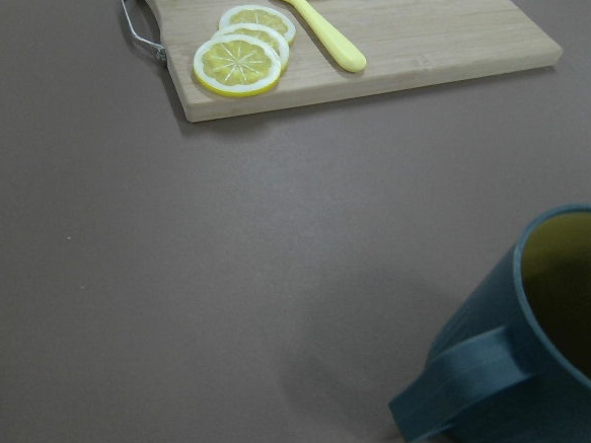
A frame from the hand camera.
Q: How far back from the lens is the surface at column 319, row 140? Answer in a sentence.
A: The surface at column 319, row 140 sits about 0.322 m away.
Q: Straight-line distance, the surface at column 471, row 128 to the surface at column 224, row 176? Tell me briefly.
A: 0.189 m or so.
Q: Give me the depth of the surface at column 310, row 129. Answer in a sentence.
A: The surface at column 310, row 129 sits about 0.327 m away.
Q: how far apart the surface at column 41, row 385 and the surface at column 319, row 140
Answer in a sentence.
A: My estimate is 0.215 m.
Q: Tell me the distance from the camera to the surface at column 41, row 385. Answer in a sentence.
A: The camera is 0.207 m from the surface at column 41, row 385.
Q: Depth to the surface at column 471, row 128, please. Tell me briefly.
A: Depth: 0.350 m.
